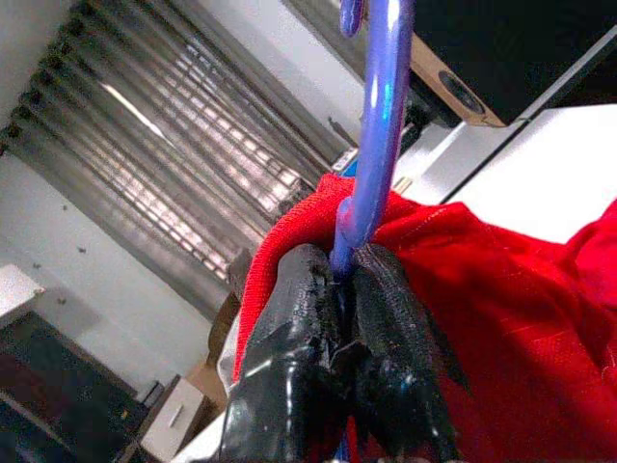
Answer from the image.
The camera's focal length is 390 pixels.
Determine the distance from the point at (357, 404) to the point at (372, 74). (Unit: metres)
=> 0.051
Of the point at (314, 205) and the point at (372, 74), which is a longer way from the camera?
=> point at (314, 205)
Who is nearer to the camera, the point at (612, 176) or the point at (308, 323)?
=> point at (308, 323)
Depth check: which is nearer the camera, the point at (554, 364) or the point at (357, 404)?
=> point at (357, 404)
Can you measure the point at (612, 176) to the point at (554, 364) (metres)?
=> 0.358
